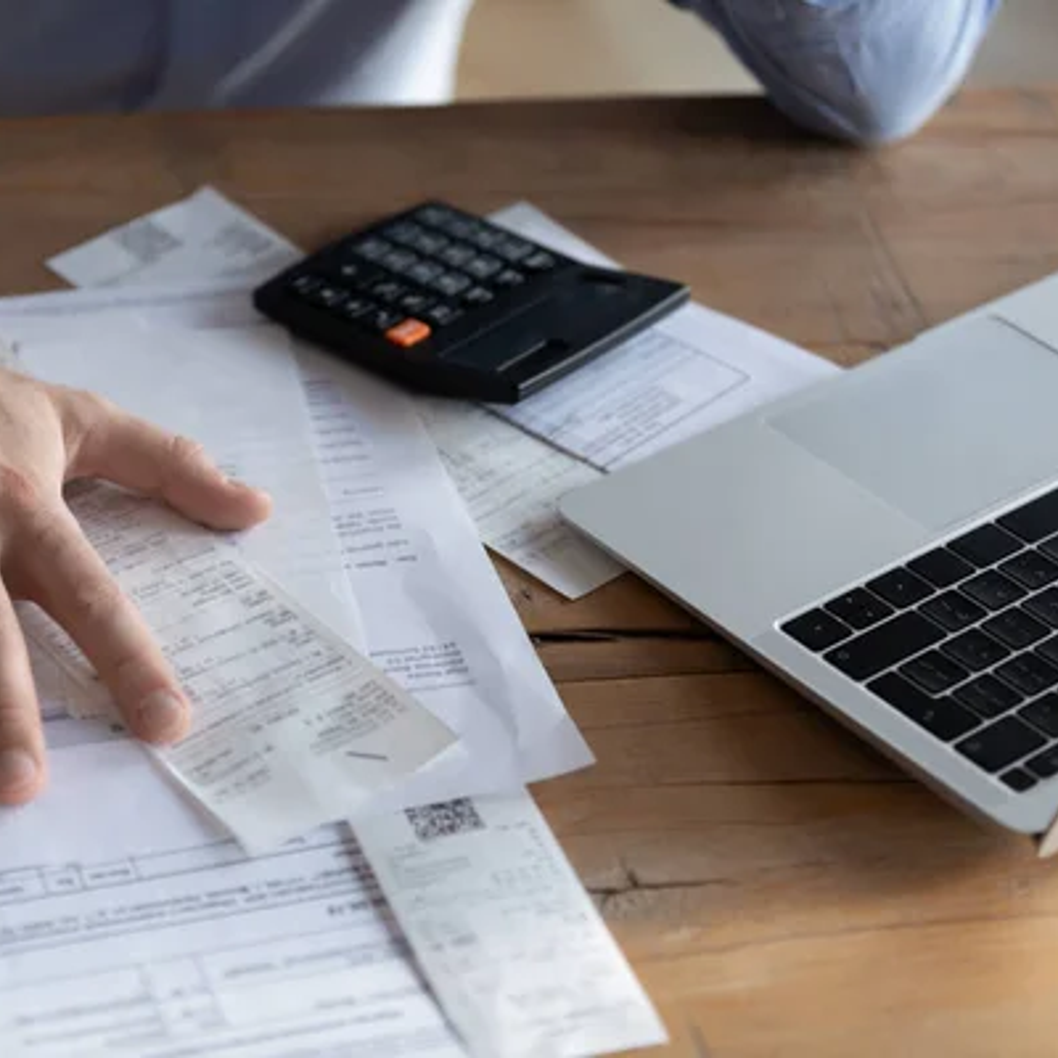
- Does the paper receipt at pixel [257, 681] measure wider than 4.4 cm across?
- yes
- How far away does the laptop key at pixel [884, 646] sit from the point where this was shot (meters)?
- 0.979 m
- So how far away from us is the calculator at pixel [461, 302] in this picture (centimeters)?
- 115.2 cm
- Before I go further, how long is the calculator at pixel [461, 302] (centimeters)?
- 17.9 cm
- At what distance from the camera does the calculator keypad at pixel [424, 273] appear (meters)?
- 1.171 m
